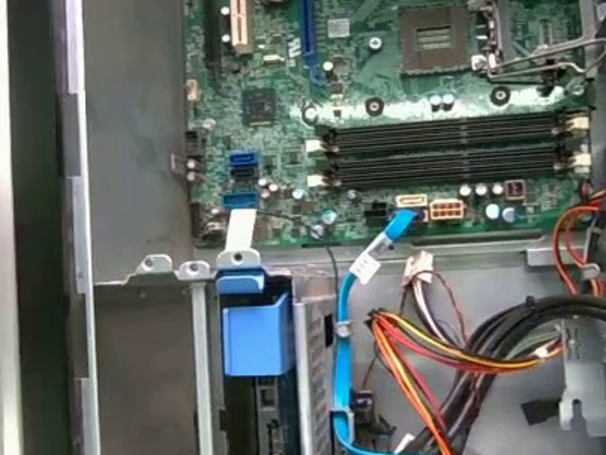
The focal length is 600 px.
Determine whether the point at x=222, y=430 is located at a distance greater than 11 cm from the camera.
a. No
b. Yes
Answer: b.
Straight-line distance, the point at x=552, y=251 to the point at x=222, y=430?
a. 62.5 cm
b. 11.8 cm
c. 20.6 cm
d. 35.9 cm
Answer: c.
Estimate the distance between the camera and the point at x=449, y=286.
a. 35.5 cm
b. 68.6 cm
Answer: a.
Looking at this photo, what's the depth of the point at x=125, y=347?
a. 17.3 cm
b. 51.1 cm
c. 10.0 cm
d. 29.7 cm
Answer: d.
How far into the scene is the point at x=125, y=89, counting from the camera?
a. 78.5 cm
b. 50.4 cm
c. 122.2 cm
d. 32.3 cm
Answer: d.
